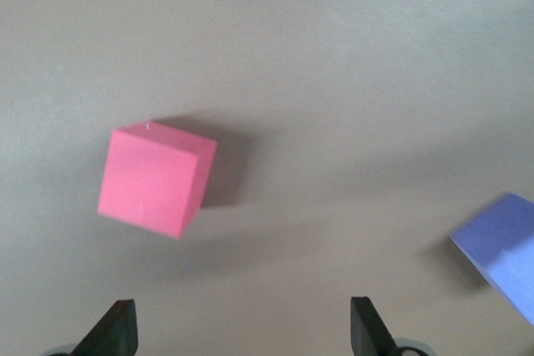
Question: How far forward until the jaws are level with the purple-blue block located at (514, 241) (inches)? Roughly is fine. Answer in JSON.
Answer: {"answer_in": 3}

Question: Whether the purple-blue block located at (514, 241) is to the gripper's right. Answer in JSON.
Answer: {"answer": true}

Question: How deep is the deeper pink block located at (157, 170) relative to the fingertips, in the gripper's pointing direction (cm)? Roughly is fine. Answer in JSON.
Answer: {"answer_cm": 8}

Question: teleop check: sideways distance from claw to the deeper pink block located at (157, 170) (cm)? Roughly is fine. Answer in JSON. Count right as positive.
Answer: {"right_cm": -6}

